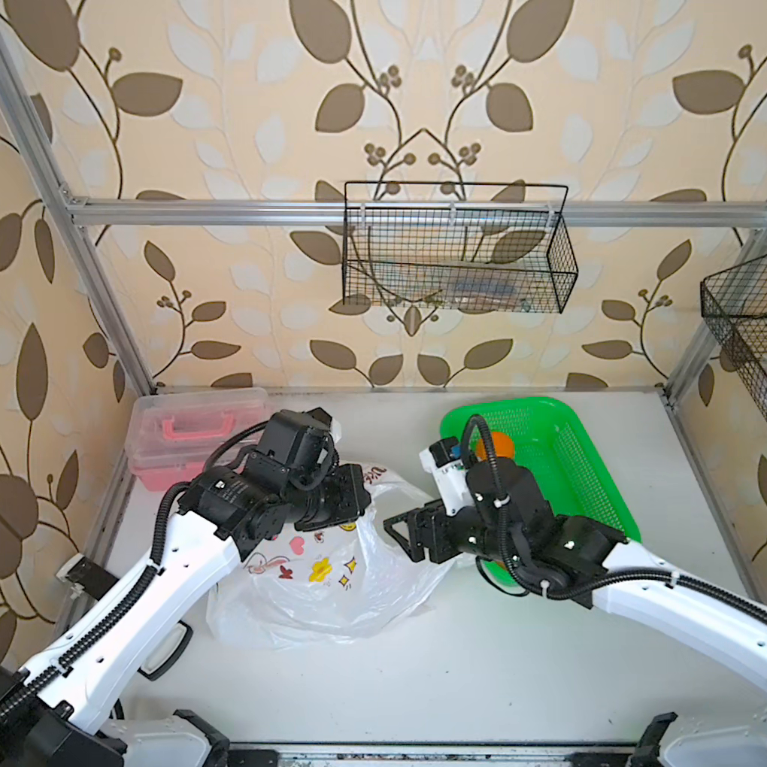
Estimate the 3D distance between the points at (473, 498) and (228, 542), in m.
0.250
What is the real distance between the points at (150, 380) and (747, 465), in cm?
123.0
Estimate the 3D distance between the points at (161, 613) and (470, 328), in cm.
87.4
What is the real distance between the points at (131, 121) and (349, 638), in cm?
84.6
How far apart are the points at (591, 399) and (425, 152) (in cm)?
64.1
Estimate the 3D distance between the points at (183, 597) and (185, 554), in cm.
3.6
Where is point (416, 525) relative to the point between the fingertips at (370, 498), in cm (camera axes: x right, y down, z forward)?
5.7, 2.5, -8.3
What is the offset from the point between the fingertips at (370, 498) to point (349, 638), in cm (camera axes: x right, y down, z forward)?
-3.0, 20.0, 2.7
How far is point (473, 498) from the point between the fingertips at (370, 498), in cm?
20.9
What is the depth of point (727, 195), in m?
0.932
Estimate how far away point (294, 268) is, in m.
1.028
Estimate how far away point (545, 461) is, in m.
1.103
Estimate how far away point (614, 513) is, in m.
0.933
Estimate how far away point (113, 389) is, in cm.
115.5
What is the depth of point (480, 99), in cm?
82.3
